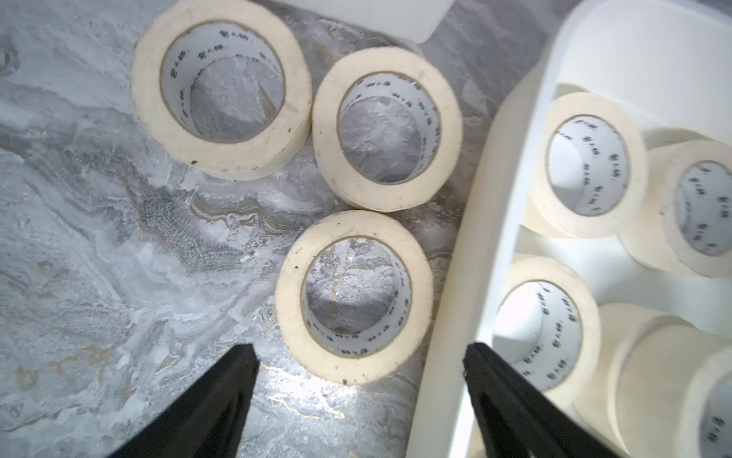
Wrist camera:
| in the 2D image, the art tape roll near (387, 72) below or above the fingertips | above |
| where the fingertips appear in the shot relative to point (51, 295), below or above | below |
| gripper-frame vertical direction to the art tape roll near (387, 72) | up |
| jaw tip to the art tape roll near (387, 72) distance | 18.1 cm |
